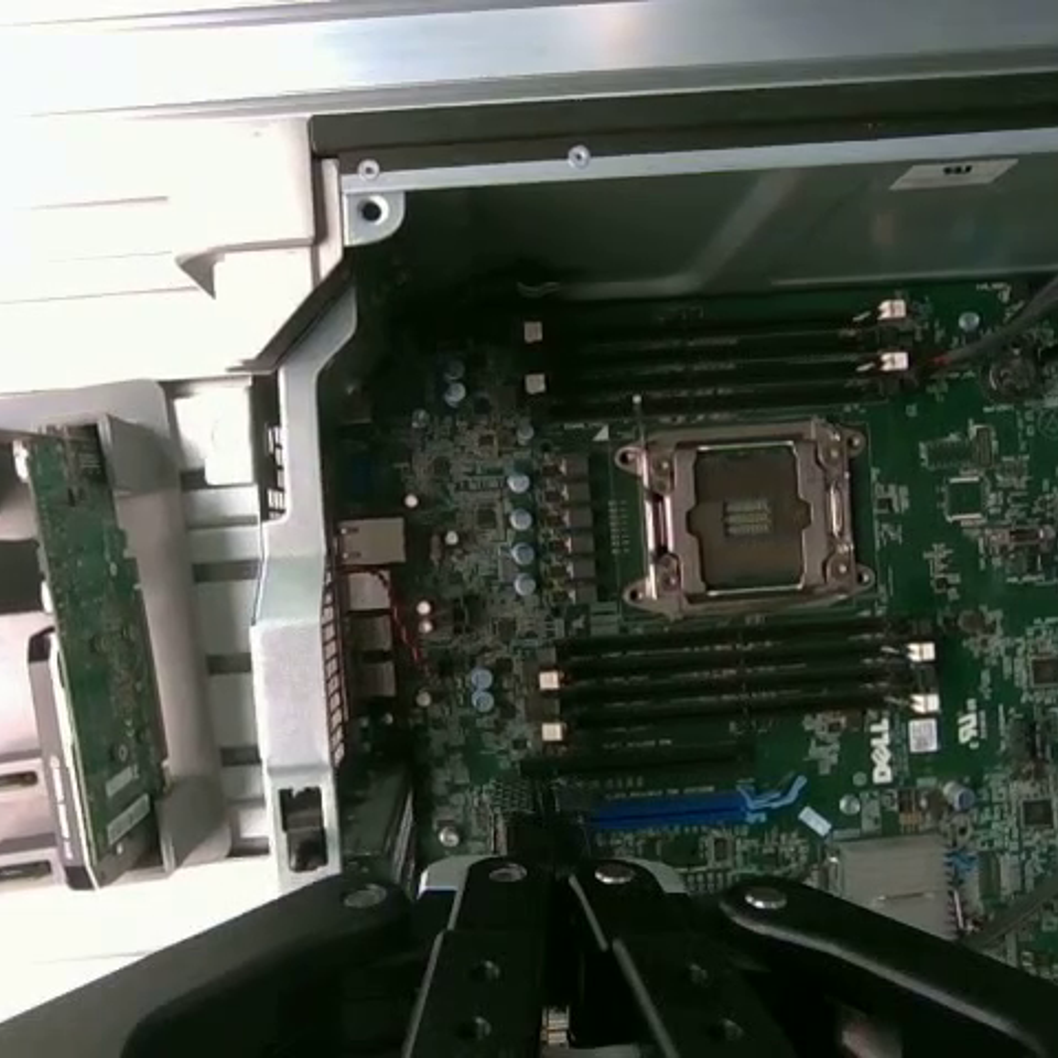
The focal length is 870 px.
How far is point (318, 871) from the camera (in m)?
0.203
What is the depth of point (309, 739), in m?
0.203
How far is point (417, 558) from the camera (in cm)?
35.2
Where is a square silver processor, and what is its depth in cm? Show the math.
Position in the image: (746, 501)
Edges: (646, 525), (850, 510)
Size in pixels = √((850 - 646)² + (525 - 510)²) = 205 px
Physical size ≈ 8.4 cm
Depth = focal length × physical size / size in pixels = 870 × 8.4 / 205 = 35.6 cm
